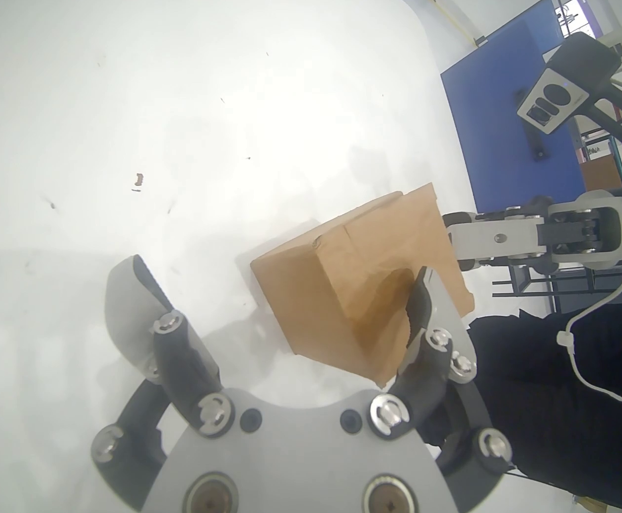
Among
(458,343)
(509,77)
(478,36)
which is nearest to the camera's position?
(458,343)

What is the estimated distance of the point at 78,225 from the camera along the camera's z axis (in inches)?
4.49

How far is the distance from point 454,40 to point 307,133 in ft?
13.00

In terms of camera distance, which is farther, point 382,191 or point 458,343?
point 382,191

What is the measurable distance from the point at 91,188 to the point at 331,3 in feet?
1.17

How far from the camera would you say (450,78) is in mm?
512

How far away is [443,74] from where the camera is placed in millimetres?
524

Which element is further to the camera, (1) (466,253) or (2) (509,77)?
(2) (509,77)

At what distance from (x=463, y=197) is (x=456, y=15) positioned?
13.946 ft

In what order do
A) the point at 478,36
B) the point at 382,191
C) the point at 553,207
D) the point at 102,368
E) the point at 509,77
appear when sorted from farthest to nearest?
the point at 478,36, the point at 509,77, the point at 382,191, the point at 553,207, the point at 102,368

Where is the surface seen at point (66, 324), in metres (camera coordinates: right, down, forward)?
(-0.121, 0.034, 0.106)

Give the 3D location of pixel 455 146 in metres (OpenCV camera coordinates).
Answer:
(0.266, -0.202, 0.431)

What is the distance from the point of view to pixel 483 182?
0.48 m

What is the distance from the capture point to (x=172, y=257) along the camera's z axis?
5.48 inches

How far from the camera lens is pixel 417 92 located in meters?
0.37

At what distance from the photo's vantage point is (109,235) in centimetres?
12.2

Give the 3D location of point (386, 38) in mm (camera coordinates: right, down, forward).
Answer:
(116, -334, 347)

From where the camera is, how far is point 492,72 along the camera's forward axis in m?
0.45

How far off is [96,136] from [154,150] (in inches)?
1.20

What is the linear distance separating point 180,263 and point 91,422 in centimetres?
9.2

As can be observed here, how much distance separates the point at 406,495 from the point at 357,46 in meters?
0.41

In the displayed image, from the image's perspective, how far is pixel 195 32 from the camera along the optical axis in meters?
0.17
